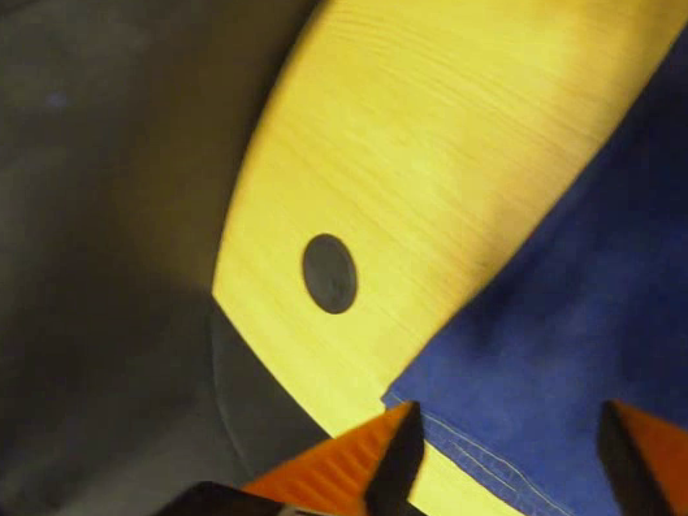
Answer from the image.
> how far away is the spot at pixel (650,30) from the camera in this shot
0.115 m
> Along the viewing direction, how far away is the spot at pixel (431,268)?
0.214 m
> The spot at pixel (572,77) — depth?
0.145 m
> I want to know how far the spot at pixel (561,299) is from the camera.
0.161 m
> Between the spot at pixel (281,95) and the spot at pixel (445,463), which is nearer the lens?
The spot at pixel (445,463)
